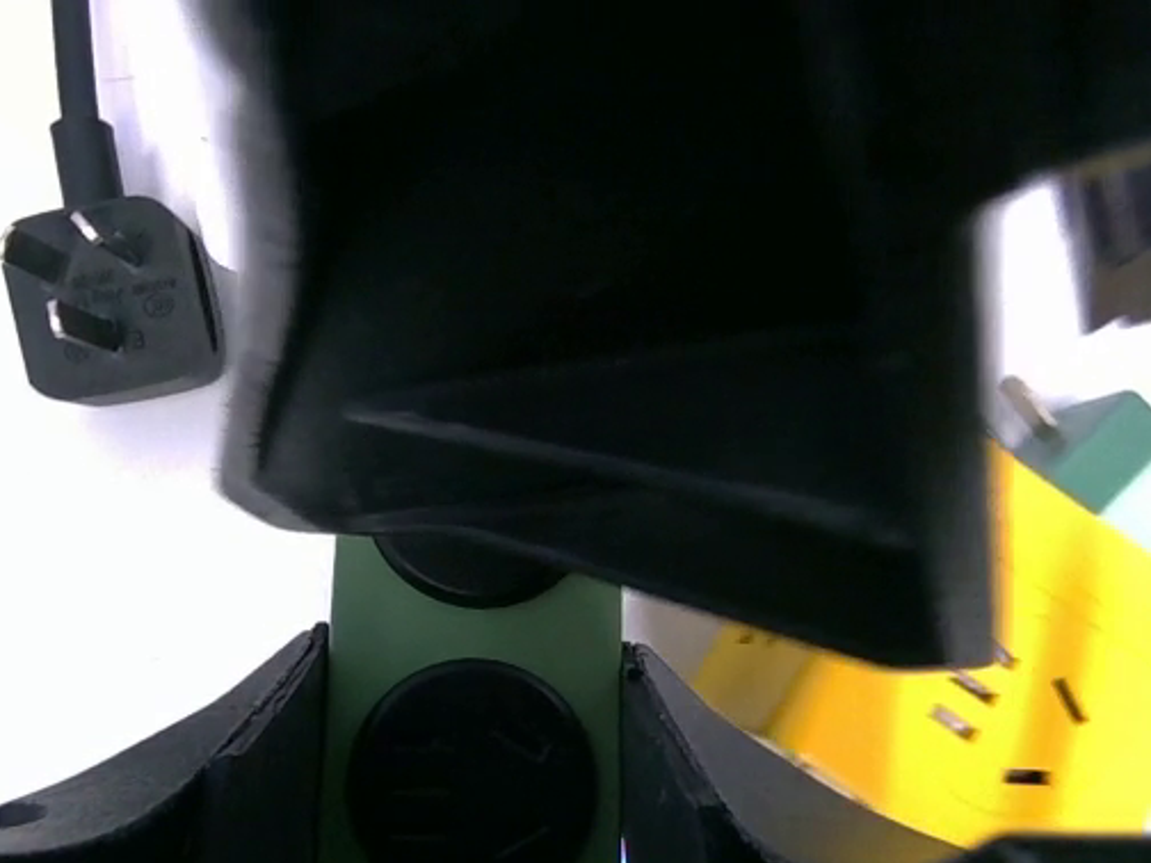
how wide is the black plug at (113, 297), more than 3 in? No
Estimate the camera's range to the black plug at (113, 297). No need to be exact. Roughly 16 cm.
